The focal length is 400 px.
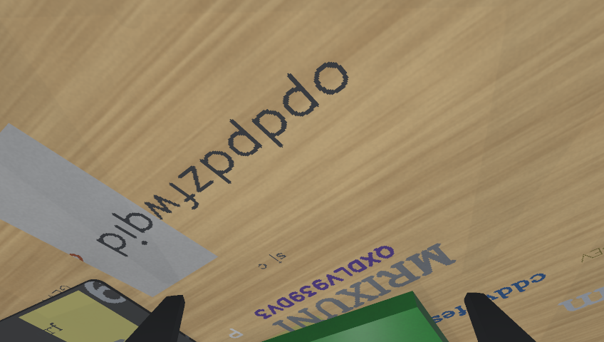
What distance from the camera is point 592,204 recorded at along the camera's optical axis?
0.103 m

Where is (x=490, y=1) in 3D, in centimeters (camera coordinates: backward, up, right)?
(-7.0, 3.0, 3.3)

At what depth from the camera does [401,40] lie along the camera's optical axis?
0.241ft

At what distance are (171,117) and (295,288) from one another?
2.61 inches

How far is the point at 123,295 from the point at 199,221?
1.63 inches

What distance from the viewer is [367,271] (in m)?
0.118

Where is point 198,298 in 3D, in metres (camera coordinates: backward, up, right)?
(-0.124, -0.040, -0.032)

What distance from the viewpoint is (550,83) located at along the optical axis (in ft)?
0.263

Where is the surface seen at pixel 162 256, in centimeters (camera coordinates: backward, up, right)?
(-11.0, -2.4, -3.8)

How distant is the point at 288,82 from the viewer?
0.256 ft

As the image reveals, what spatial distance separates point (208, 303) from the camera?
0.411 feet

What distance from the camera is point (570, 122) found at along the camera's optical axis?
8.6 centimetres

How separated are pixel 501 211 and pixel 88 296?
0.393 feet

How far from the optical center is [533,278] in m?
0.123

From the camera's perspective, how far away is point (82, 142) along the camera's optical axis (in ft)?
0.280
